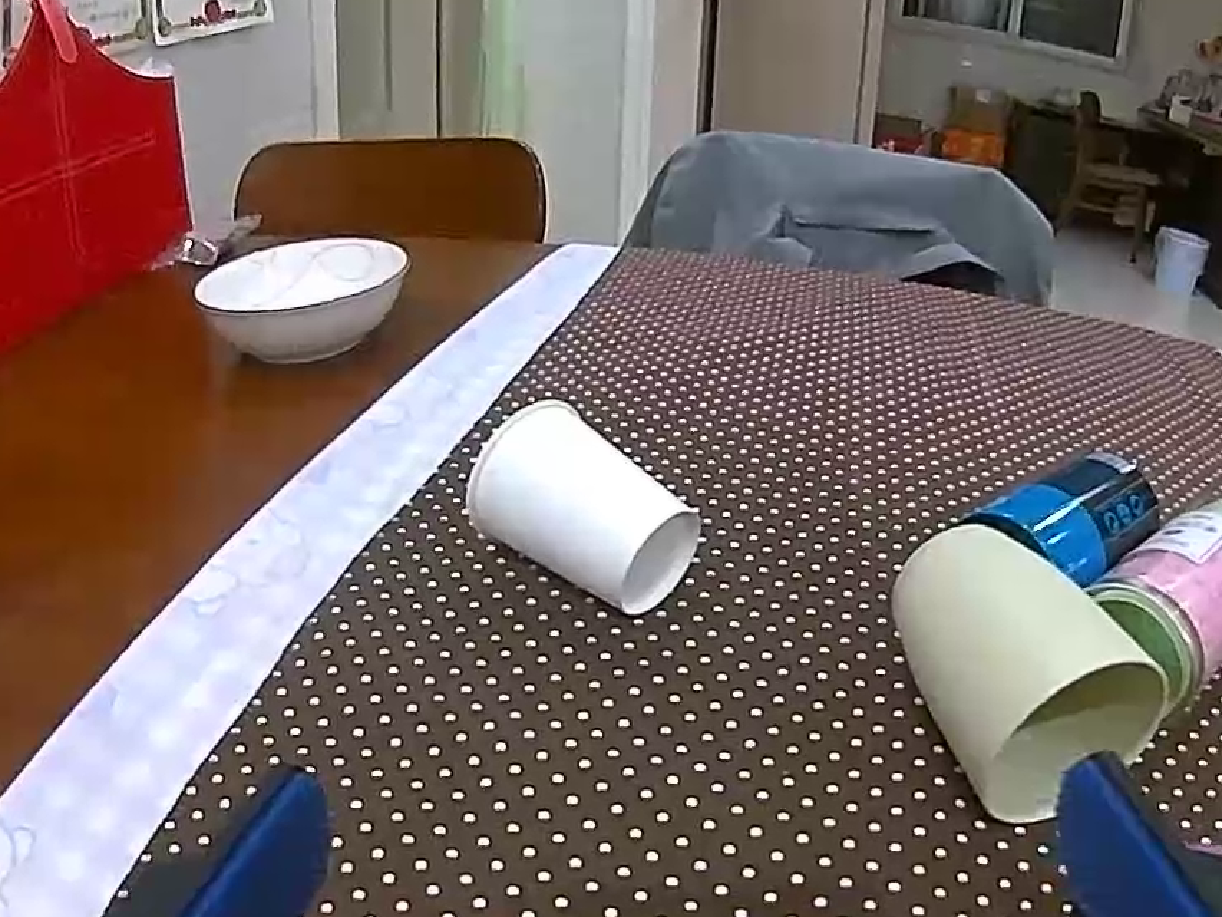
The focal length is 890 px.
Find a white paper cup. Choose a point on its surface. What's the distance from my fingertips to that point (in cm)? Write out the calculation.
Where the fingertips would meet: at (686, 747), depth ≈ 13.1 cm
White paper cup: at (584, 505), depth ≈ 36.9 cm
Ahead = object depth - fingertip depth = 36.9 - 13.1 = 23.8 cm
Right of the fingertips ≈ -4.3 cm
Down from the fingertips ≈ -3.9 cm
Total distance = sqrt(ahead^2 + right^2 + down^2) = sqrt(23.8^2 + (-4.3)^2 + (-3.9)^2) = 24.5 cm
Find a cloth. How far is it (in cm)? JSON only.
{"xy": [627, 850], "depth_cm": 28.3}
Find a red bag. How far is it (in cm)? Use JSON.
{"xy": [10, 218], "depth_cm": 58.8}
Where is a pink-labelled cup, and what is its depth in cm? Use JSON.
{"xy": [1208, 584], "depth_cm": 32.3}
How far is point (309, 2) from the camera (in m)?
1.264
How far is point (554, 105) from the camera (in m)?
2.255
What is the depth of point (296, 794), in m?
0.101
